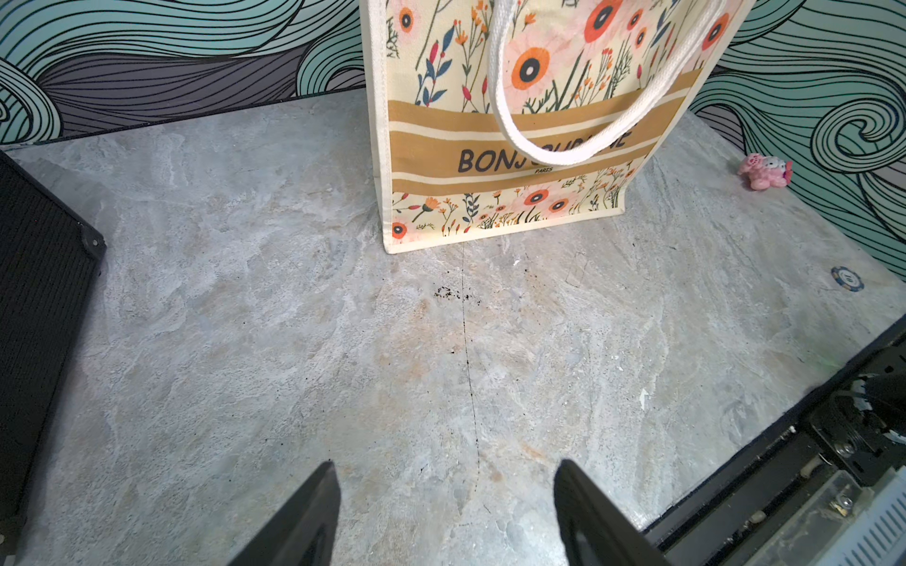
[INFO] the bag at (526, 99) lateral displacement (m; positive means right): +0.066
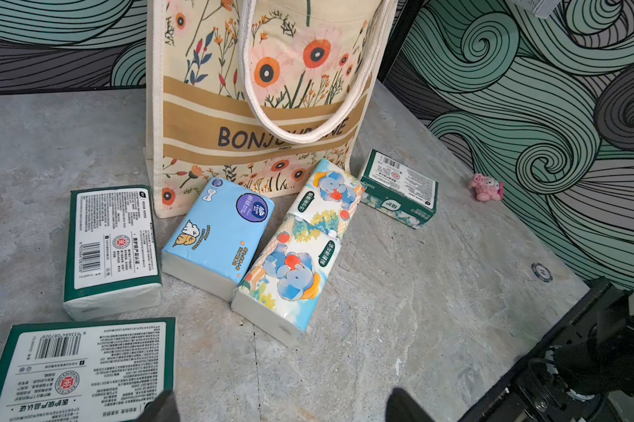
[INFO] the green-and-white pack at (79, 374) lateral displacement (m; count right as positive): -0.173
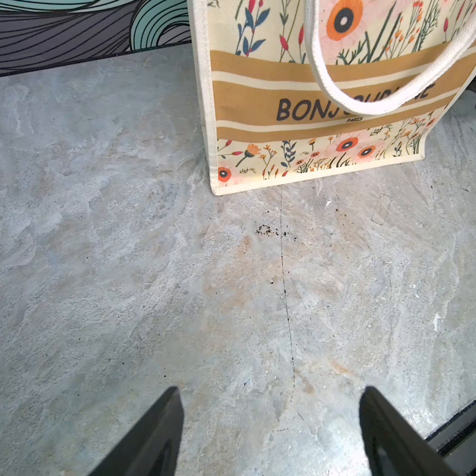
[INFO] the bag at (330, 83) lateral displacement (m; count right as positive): +0.051
